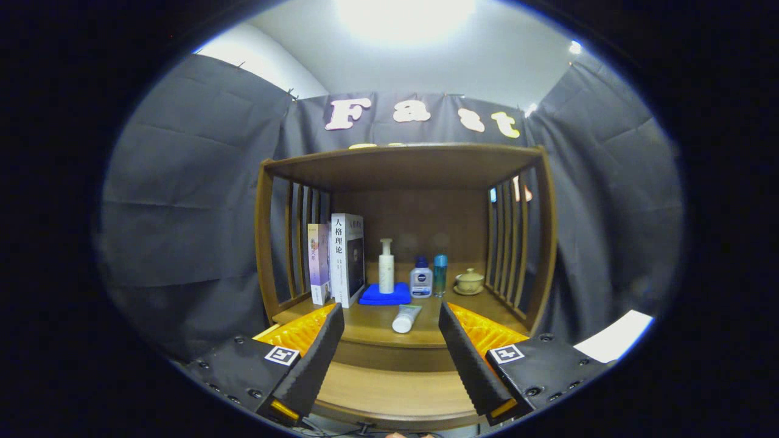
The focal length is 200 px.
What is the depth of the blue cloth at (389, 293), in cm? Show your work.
Physical size ≈ 12.4 cm
Edges: (362, 295), (410, 293)
Apparent size = √((410 - 362)² + (295 - 293)²) = 48 px
Depth = focal length × physical size / apparent size = 200 × 12.4 / 48 = 51.7 cm
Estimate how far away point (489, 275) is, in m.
0.552
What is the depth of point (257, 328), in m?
0.692
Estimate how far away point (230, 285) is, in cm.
64.8
